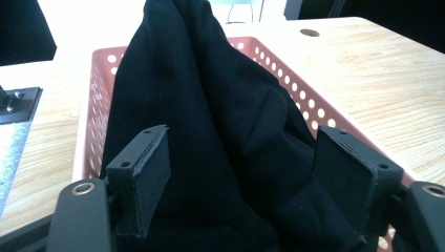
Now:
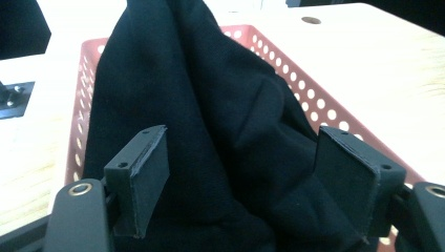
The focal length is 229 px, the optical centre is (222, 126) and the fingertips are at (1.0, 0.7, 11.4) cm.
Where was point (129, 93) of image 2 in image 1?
[147, 102]
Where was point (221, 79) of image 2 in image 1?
[232, 89]
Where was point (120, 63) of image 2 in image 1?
[138, 72]
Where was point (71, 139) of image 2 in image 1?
[86, 143]
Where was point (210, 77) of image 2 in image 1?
[220, 87]
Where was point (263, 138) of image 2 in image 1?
[270, 144]
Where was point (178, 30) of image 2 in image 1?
[192, 44]
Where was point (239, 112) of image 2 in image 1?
[248, 120]
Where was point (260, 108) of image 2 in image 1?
[266, 117]
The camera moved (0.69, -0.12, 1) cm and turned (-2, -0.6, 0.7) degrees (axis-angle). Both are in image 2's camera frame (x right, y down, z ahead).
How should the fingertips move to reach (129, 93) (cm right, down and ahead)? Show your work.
Match in image 1: (147, 102)
Lens distortion: small
With the camera's turn undone = (147, 102) rotated by (2, 0.6, -0.7) degrees = (149, 95)
Parallax in x = 149 − 129 = 20 px
Pixels from centre = 149 − 222 = -73 px
Depth = (focal length × move right − pixels from centre × move ahead) / parallax = (229 × 0.69 − (-73) × 1) / 20 = (158.01 − (-73)) / 20 = 231.01 / 20 = 11.6 cm
Right of the camera = (x − centre x) × depth / focal length = (129 − 222) × 11.6 / 229 = -4.7 cm
Down from the camera = (y − centre y) × depth / focal length = (93 − 126) × 11.6 / 229 = -1.7 cm
Offset = (right, down, depth) − fingertips = (-4.7, -1.7, 11.6) − (1.0, 0.7, 11.4) = (-5.7, -2.4, 0.2) cm
Is that point where the fingertips would close? no
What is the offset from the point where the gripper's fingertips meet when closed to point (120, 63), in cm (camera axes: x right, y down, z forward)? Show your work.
Match in image 1: (138, 72)
Lens distortion: small
With the camera's turn undone = (138, 72) rotated by (2, 0.6, -0.7) degrees = (139, 65)
Parallax in x = 139 − 120 = 19 px
Pixels from centre = 139 − 222 = -83 px
Depth = (focal length × move right − pixels from centre × move ahead) / parallax = (229 × 0.69 − (-83) × 1) / 19 = (158.01 − (-83)) / 19 = 241.01 / 19 = 12.7 cm
Right of the camera = (x − centre x) × depth / focal length = (120 − 222) × 12.7 / 229 = -5.7 cm
Down from the camera = (y − centre y) × depth / focal length = (63 − 126) × 12.7 / 229 = -3.5 cm
Offset = (right, down, depth) − fingertips = (-5.7, -3.5, 12.7) − (1.0, 0.7, 11.4) = (-6.7, -4.2, 1.3) cm
Is that point where the fingertips would close? no
